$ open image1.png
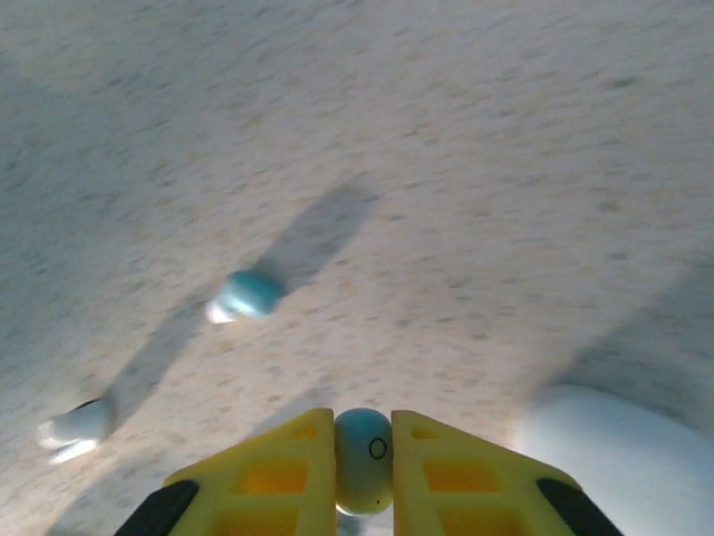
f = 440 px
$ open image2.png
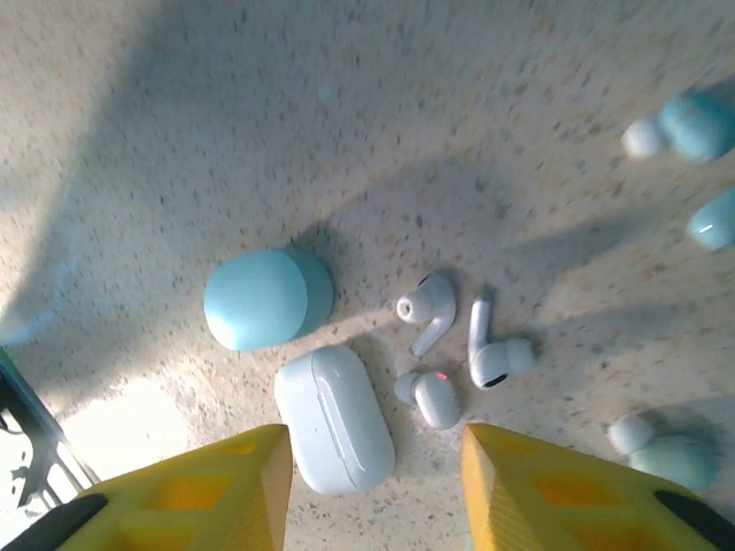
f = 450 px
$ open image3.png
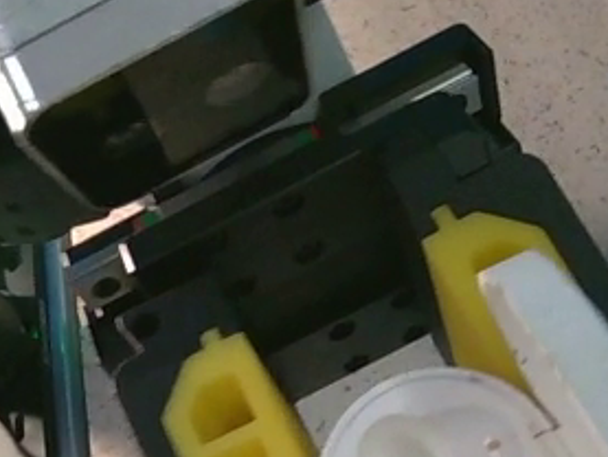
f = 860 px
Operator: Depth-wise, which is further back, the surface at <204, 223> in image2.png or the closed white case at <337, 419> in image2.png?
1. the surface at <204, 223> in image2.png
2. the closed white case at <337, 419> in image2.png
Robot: 1.
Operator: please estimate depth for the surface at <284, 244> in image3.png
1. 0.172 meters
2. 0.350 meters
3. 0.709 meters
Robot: 1.
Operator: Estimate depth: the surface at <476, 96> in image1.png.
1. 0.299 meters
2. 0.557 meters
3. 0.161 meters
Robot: 3.
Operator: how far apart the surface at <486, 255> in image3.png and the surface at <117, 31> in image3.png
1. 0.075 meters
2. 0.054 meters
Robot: 1.
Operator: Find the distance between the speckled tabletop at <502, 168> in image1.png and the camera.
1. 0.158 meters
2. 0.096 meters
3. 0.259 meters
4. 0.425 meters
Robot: 1.
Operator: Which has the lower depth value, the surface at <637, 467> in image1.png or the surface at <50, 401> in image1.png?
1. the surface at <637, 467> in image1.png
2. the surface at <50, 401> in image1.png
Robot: 1.
